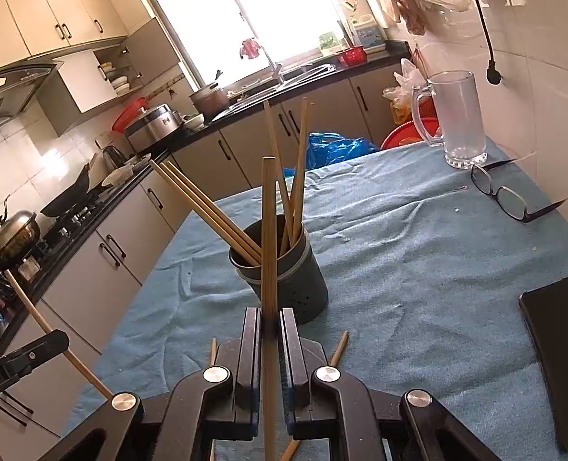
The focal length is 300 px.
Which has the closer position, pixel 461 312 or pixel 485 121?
pixel 461 312

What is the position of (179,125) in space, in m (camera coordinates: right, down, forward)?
(-0.635, -0.650, 1.654)

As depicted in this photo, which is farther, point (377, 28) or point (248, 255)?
point (377, 28)

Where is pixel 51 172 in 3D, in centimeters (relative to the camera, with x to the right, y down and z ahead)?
(-136.5, -36.0, 132.2)

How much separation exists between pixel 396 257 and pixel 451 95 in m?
0.27

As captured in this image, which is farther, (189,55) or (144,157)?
(189,55)

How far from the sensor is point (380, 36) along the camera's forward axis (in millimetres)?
1403

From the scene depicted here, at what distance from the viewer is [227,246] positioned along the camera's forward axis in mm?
516

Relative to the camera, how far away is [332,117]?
1.39m

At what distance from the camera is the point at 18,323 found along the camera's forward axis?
0.62 m

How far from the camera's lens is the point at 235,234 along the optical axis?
0.993 ft

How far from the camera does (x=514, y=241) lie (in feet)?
0.88

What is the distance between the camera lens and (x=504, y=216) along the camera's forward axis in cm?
30.3

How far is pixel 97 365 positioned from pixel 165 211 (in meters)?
1.20

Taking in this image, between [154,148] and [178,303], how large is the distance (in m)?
1.43

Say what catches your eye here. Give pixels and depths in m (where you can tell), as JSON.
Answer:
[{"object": "loose sticks", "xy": [292, 449], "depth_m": 0.199}, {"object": "glass mug", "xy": [458, 119]}, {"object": "cup", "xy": [287, 278], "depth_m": 0.279}]

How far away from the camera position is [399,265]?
0.33 metres

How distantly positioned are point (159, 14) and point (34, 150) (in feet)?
4.32
